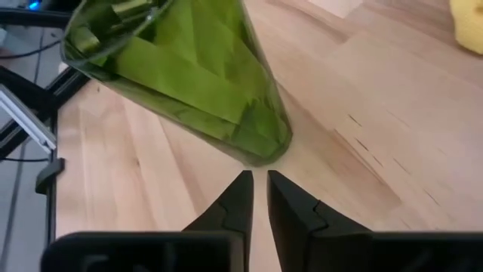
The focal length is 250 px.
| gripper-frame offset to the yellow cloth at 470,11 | Right 14.7 centimetres, up 7.7 centimetres, forward 9.3 centimetres. |
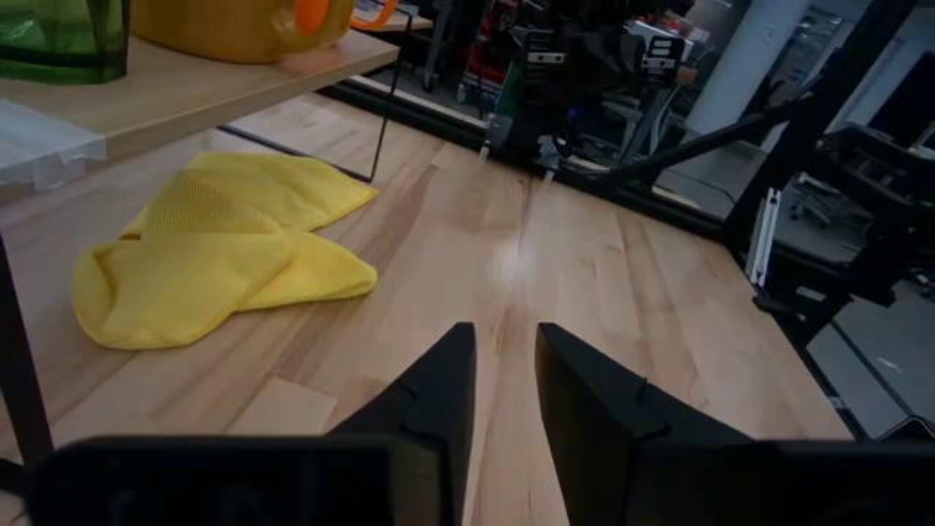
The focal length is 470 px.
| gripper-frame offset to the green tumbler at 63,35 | Left 16.9 centimetres, up 7.8 centimetres, forward 10.6 centimetres. |
